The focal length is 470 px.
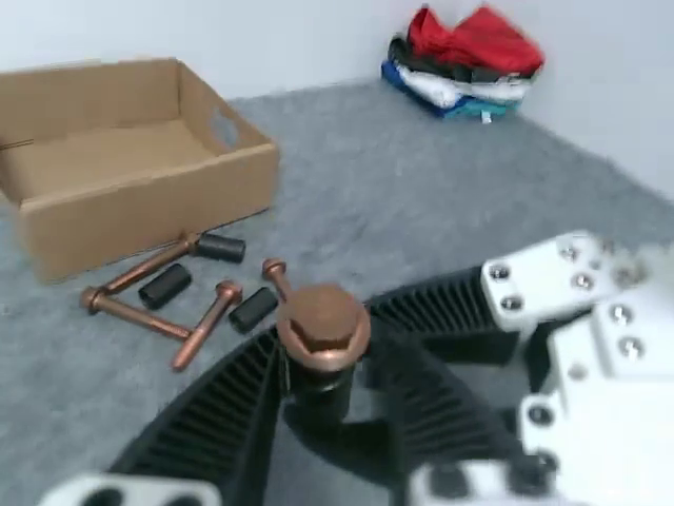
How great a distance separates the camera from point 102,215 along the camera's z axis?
0.315 meters

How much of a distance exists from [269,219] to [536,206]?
11.95 inches

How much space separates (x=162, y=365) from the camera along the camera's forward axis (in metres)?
0.299

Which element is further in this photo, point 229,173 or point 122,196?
point 229,173

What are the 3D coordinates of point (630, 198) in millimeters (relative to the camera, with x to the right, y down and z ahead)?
(361, -66, 584)

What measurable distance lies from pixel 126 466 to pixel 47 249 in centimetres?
28.1

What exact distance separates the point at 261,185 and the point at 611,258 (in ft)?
0.998

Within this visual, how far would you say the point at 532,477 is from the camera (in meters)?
0.071

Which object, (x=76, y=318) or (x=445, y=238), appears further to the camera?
(x=445, y=238)

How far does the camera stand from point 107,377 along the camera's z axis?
286mm

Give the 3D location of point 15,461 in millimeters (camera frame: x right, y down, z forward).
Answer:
(-164, 107, 243)

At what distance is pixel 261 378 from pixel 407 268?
31.8 cm

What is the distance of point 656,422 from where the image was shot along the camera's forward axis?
98 millimetres

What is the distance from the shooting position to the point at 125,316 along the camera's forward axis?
1.019 feet

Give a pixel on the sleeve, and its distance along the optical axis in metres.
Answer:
[317, 385], 0.110 metres

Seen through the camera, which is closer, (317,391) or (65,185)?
(317,391)

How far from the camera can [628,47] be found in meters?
0.585

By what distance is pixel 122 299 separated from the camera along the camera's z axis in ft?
1.078
